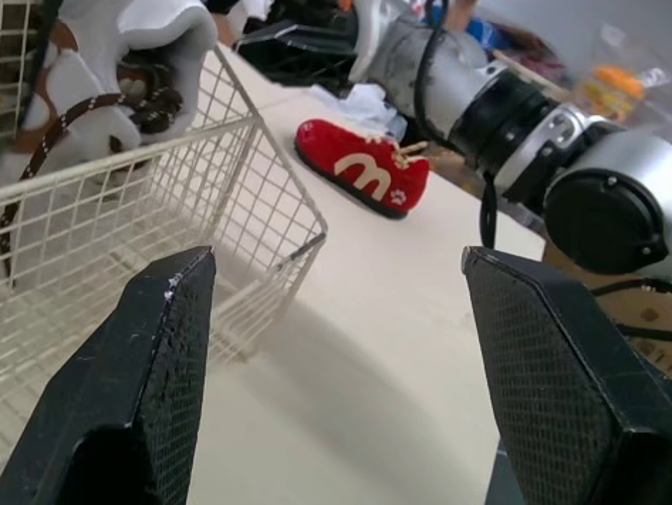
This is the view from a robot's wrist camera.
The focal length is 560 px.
What depth would a depth sensor at the camera report for pixel column 22, row 97 (millimeters)? Tell me briefly. It's roughly 249 mm from the lens.
If I'm looking through this camera, how far away is pixel column 480, row 83 (millimeters)? Tell me briefly. 341 mm or so.
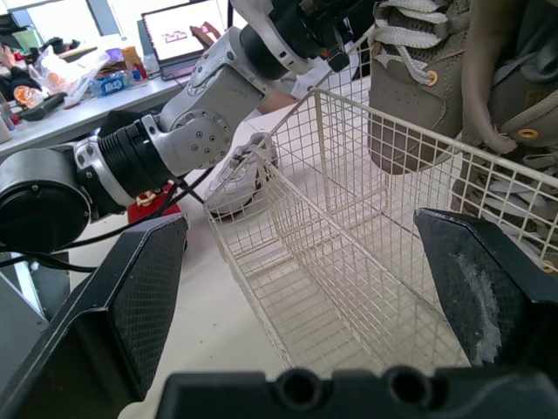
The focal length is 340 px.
What depth would a depth sensor at the camera report for pixel column 197, row 114 (millimeters)? Tell me briefly. It's roughly 265 mm from the lens.
If I'm looking through this camera, how far away is pixel column 442, row 41 (millimeters)? Tell me briefly. 200 mm or so.
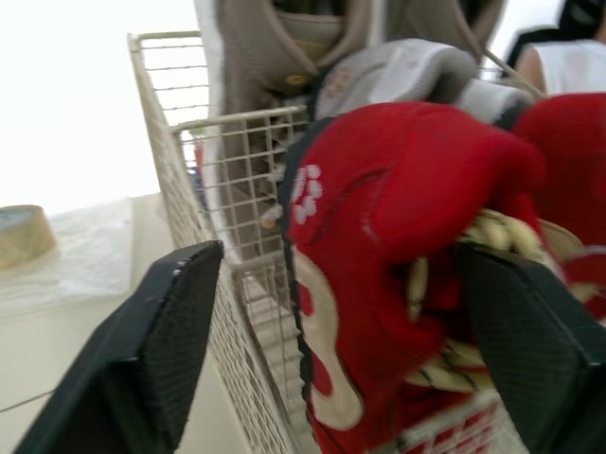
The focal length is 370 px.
What depth would a depth sensor at the camera report for pixel column 375, row 384 (millimeters)? Tell me briefly. It's roughly 93 mm from the lens.
If I'm looking through this camera, how far away is pixel column 176, row 370 (millimeters)? Tell me briefly. 67 mm or so.
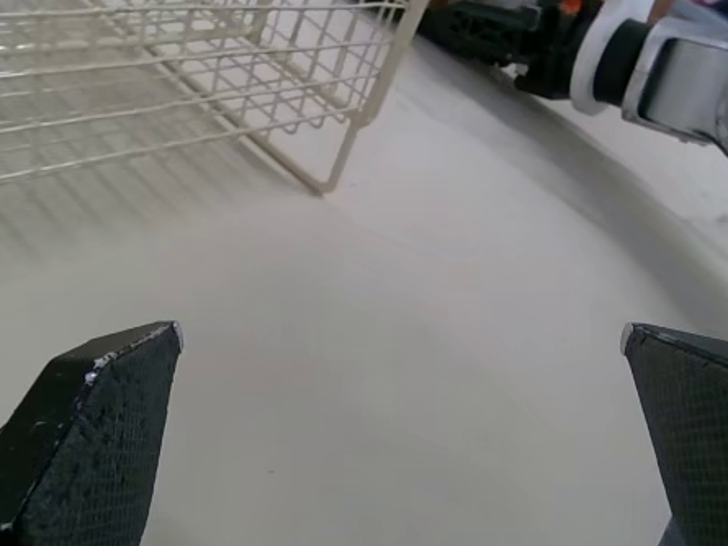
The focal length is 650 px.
What depth would a depth sensor at the camera report for pixel column 102, row 275 (millimeters)? Tell me briefly. It's roughly 186 mm from the lens.
If I'm looking through this camera, how far away is pixel column 292, row 419 (millimeters)? Tell me briefly. 173 mm or so.
